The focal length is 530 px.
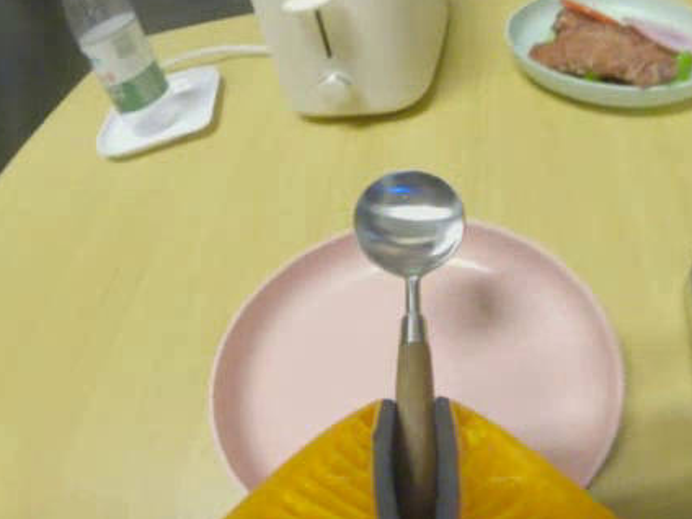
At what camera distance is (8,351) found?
1.211ft

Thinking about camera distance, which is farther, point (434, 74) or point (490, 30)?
point (490, 30)

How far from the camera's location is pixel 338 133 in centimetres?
44.8

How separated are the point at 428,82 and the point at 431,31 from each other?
5.9 cm

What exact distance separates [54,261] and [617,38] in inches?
21.02

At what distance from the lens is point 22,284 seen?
1.380ft

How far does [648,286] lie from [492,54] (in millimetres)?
329

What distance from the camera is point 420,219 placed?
208 millimetres

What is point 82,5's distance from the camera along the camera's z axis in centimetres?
39.9

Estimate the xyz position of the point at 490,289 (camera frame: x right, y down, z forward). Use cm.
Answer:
(8.1, 2.1, 29.5)

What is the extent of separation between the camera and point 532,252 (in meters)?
0.280

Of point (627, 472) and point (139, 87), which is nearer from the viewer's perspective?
point (627, 472)

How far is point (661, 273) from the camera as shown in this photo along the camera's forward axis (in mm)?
274

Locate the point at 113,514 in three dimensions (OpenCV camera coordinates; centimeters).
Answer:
(-14.1, 17.5, 26.0)

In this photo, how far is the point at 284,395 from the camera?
28.7 cm

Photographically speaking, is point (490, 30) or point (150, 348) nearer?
point (150, 348)

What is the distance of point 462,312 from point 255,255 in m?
0.155

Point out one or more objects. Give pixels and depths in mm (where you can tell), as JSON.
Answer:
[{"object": "toaster", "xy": [345, 12], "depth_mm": 349}, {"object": "water bottle", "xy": [113, 38]}, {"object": "pink plate", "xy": [506, 356], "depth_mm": 267}, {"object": "tabletop", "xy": [69, 309], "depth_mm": 383}]
